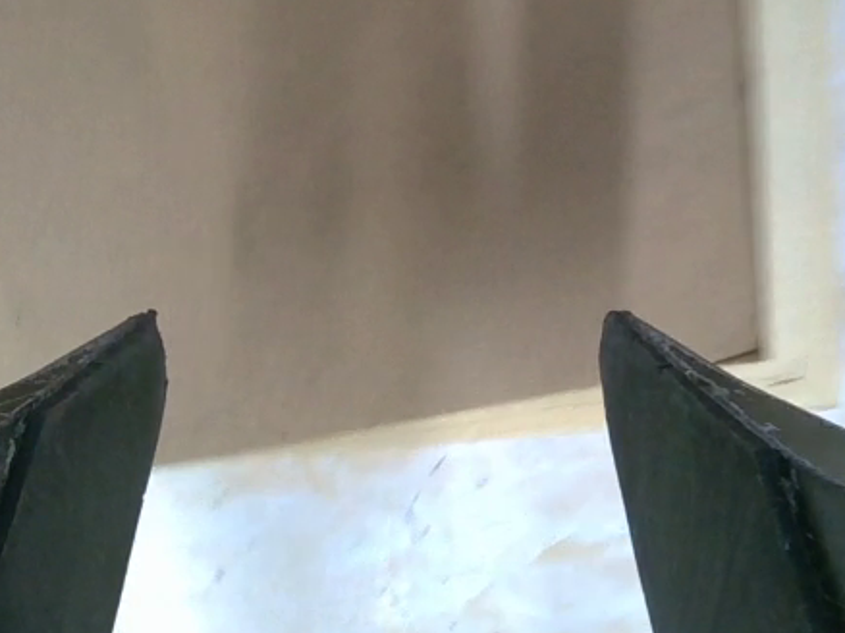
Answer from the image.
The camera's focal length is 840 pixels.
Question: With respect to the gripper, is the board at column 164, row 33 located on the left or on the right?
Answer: Left.

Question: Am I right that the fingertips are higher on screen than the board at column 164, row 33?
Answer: No.

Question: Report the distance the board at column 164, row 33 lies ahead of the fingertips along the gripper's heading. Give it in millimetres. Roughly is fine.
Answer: Approximately 80 mm.

